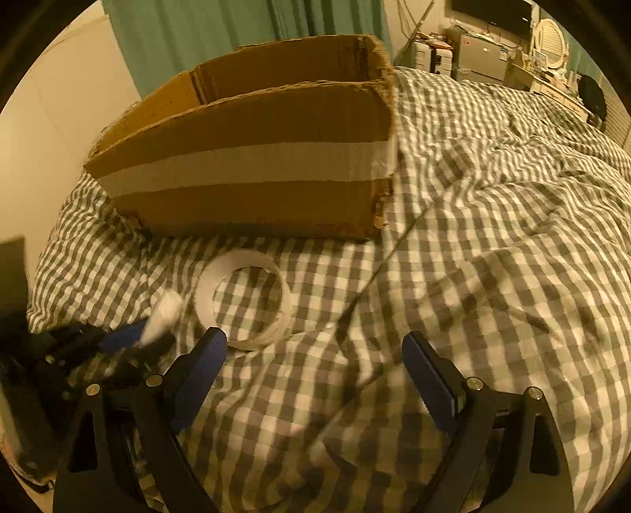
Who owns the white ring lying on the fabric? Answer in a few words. Can't tell from the photo
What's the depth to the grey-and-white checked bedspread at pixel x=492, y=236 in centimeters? 17.0 centimeters
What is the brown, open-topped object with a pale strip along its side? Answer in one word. Box
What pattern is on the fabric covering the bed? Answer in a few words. Grey and white checks
